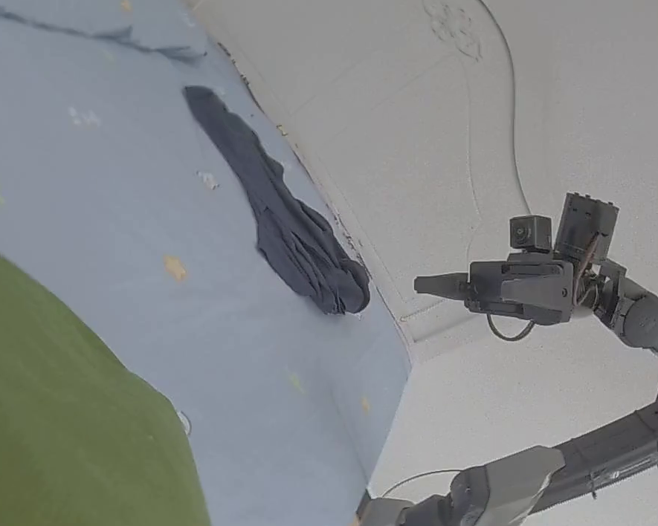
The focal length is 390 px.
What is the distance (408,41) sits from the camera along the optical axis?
3.386 feet

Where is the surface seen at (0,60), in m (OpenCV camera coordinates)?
(-0.380, -0.287, 0.353)

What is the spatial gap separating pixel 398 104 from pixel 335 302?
24.50 inches

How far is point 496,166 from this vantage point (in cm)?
101.9

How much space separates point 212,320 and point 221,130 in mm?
439

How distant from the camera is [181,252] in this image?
464 millimetres

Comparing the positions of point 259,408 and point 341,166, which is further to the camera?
point 341,166

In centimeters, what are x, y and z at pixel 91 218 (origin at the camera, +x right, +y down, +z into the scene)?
(-24.5, -5.8, 36.1)

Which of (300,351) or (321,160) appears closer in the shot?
(300,351)

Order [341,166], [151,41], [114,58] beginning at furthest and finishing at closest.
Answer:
[341,166] → [151,41] → [114,58]

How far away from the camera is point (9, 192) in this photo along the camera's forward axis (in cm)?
28.2

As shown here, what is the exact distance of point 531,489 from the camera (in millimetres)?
443

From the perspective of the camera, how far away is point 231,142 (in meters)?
0.738

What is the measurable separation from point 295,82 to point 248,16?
28.5 cm

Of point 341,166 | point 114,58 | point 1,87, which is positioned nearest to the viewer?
point 1,87

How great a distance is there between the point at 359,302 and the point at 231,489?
0.504m

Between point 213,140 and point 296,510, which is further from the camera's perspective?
point 213,140

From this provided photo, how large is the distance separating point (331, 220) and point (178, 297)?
0.707 m

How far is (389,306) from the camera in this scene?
1.146 meters

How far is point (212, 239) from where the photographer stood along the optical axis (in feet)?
1.770

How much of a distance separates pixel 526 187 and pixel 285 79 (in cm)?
71.6

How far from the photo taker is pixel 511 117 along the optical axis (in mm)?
990

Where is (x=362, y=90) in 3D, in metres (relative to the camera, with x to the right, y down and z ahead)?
(0.110, -0.475, 1.089)
